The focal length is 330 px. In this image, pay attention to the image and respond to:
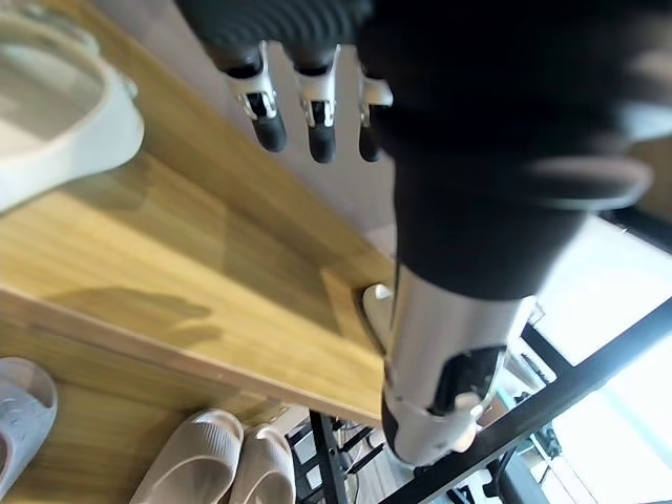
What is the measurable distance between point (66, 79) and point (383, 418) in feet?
0.860

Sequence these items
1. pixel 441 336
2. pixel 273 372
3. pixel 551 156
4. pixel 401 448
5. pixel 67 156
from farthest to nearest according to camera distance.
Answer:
pixel 273 372
pixel 67 156
pixel 401 448
pixel 441 336
pixel 551 156

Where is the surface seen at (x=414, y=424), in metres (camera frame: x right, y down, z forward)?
(0.024, 0.051, 0.109)

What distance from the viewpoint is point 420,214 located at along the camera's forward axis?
0.068 metres

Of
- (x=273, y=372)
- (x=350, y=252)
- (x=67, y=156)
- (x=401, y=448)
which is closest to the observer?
(x=401, y=448)

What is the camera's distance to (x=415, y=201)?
0.067 meters

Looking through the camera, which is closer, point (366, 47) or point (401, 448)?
point (366, 47)

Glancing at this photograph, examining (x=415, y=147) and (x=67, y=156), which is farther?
(x=67, y=156)

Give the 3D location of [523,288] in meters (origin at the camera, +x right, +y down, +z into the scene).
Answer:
(0.038, 0.004, 0.070)

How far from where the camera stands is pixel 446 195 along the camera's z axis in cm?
6.2

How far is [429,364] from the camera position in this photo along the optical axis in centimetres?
9.0

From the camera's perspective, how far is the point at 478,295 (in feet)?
0.234

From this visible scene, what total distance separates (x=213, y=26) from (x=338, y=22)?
0.094 ft

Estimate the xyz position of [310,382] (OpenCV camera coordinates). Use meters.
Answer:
(-0.029, 0.098, 0.286)

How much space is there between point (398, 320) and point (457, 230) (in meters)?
0.035

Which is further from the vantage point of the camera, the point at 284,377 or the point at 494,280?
the point at 284,377

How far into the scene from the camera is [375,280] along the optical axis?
1.956 feet

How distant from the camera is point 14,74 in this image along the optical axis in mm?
179

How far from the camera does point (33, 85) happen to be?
184 millimetres

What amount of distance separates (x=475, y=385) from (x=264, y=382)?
18.4 centimetres

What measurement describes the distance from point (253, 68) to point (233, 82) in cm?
1.2

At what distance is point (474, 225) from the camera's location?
0.206ft
